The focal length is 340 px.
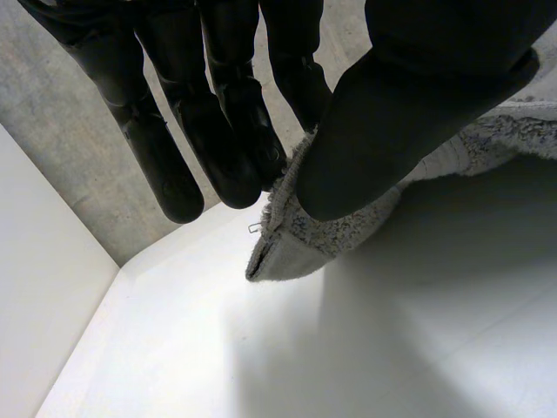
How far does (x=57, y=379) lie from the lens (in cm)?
36.7

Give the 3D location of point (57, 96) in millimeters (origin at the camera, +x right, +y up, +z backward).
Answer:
(-372, 193, -566)

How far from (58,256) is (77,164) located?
0.601 feet

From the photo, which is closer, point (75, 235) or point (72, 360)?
point (72, 360)

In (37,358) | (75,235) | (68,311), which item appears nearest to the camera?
(37,358)

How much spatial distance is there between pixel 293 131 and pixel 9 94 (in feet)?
1.583

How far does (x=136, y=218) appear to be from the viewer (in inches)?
25.35

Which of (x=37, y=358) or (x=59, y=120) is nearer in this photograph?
(x=37, y=358)

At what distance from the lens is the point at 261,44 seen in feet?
1.990

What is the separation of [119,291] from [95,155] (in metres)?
0.254

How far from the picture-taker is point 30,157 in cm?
58.1

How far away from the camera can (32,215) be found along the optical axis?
1.648 feet

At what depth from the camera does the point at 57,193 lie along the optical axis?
23.52 inches

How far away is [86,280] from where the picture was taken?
0.524 m

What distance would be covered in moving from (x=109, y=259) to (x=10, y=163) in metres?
0.217

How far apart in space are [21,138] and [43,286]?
11.37 inches

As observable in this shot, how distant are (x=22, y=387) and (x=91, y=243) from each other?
0.307 meters

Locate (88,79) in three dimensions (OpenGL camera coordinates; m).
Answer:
(-0.321, 0.222, -0.569)

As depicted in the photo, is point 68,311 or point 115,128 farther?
point 115,128

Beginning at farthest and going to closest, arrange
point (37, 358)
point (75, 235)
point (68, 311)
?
point (75, 235) > point (68, 311) > point (37, 358)

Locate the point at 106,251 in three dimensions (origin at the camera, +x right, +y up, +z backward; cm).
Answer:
(-32.7, -7.5, -64.4)

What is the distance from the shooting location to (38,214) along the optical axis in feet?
1.693

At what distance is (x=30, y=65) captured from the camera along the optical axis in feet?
1.797
